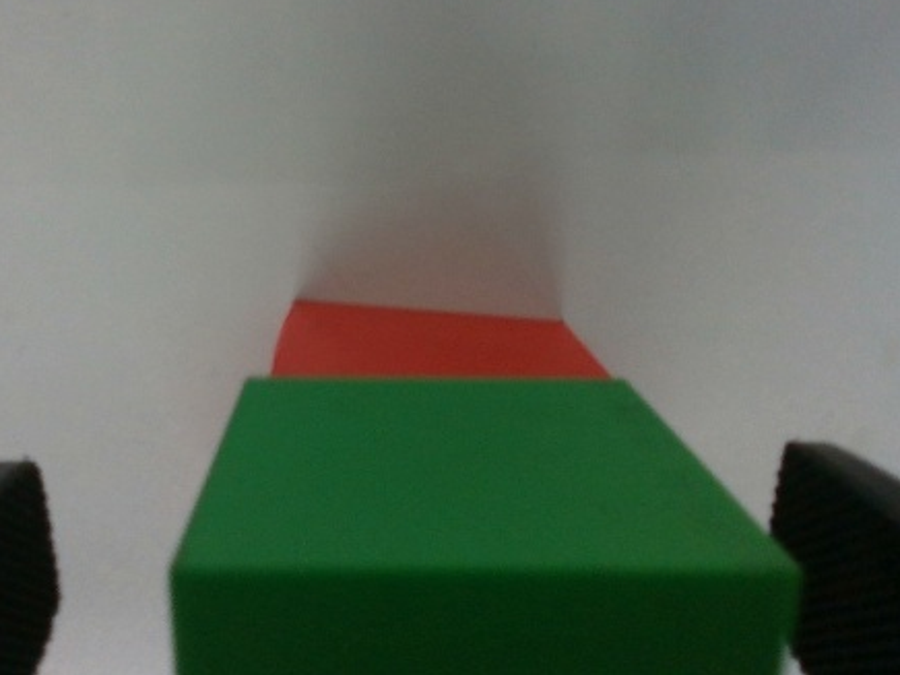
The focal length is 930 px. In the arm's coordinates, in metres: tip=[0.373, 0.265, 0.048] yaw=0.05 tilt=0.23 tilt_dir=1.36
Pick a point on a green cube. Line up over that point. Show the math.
Green cube: pixel (484, 533)
Spot straight below the gripper: (390, 448)
Error right in the picture ≈ 0.002 m
Error up in the picture ≈ 0.018 m, after correcting for the viewing angle (in raw pixels, the point is below the landing spot)
Picture right, in the arm's axes = (cos(yaw), sin(yaw)) = (cos(0.05), sin(0.05)) = (0.999, 0.050)
Picture up, in the arm's axes = (-sin(yaw), cos(yaw)) = (-0.050, 0.999)
Move = error right × picture right + error up × picture up = 0.002 × (0.999, 0.050) + 0.018 × (-0.050, 0.999) = (0.001, 0.018) m
Goal = tip + move = (0.373, 0.265) + (0.001, 0.018) = (0.374, 0.283) m
Distance to move = √(0.001² + 0.018²) = 0.018 m
Already lined up (within 0.02 m)? 0.018 < 0.02, so yes
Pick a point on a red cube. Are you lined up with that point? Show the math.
Red cube: pixel (436, 339)
Spot straight below the gripper: (390, 448)
Error right in the picture ≈ 0.007 m
Error up in the picture ≈ 0.022 m
Picture right, in the arm's axes = (cos(yaw), sin(yaw)) = (cos(0.05), sin(0.05)) = (0.999, 0.050)
Picture up, in the arm's axes = (-sin(yaw), cos(yaw)) = (-0.050, 0.999)
Move = error right × picture right + error up × picture up = 0.007 × (0.999, 0.050) + 0.022 × (-0.050, 0.999) = (0.006, 0.022) m
Goal = tip + move = (0.373, 0.265) + (0.006, 0.022) = (0.379, 0.287) m
Distance to move = √(0.006² + 0.022²) = 0.023 m
Lined up (within 0.02 m)? 0.023 ≥ 0.02, so no
